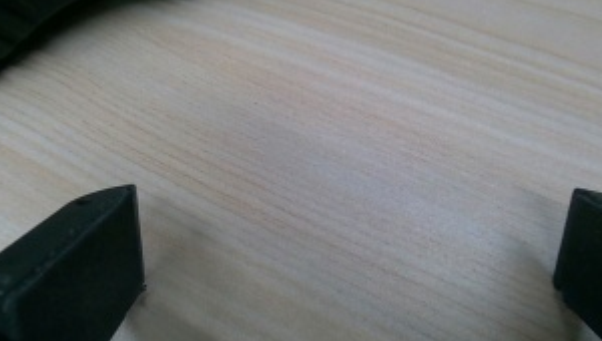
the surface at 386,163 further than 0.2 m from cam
no
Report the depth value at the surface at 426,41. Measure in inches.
5
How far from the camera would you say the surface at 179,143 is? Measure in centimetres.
12
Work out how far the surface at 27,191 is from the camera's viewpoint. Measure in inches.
4
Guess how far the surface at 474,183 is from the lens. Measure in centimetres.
11
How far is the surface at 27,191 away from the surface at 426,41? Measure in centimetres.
12
